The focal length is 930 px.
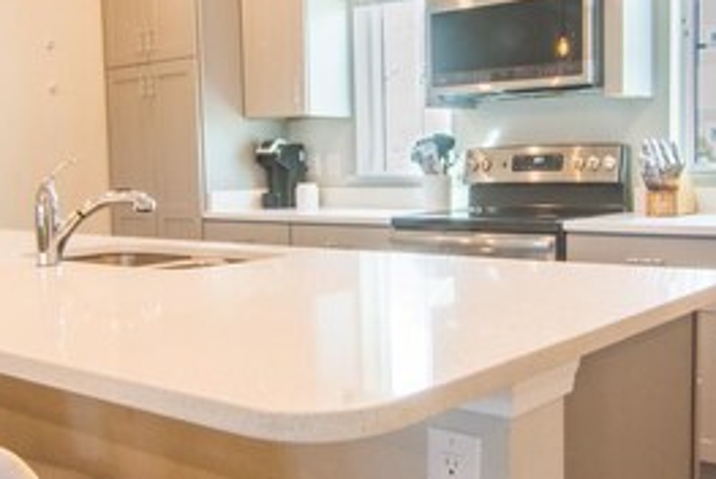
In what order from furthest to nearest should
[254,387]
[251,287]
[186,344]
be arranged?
[251,287], [186,344], [254,387]

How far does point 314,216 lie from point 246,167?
0.83m

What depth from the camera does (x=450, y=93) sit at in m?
3.89

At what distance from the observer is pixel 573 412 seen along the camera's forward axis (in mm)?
1288

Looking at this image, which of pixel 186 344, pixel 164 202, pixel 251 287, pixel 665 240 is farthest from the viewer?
pixel 164 202

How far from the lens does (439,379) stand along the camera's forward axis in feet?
3.09

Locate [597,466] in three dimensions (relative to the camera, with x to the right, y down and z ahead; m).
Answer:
(0.36, 0.34, 1.37)

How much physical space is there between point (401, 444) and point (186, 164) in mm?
3557

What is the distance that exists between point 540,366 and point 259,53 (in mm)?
3793

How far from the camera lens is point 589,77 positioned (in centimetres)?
346

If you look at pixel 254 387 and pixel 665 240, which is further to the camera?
pixel 665 240

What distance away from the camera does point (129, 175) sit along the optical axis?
4.94 m

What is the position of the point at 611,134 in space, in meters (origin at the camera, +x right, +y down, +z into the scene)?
(1.03, -0.43, 3.77)

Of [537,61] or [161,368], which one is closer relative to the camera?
[161,368]

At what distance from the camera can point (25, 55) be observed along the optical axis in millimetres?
4636

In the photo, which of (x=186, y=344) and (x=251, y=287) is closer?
(x=186, y=344)

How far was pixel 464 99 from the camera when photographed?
3.95m

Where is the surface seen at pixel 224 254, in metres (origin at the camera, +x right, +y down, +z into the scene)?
(-0.35, 0.04, 2.45)

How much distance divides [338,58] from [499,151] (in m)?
1.08

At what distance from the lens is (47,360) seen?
1099 mm

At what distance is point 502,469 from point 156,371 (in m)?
0.43

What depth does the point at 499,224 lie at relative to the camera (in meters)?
3.44

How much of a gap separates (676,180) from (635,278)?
1986 millimetres
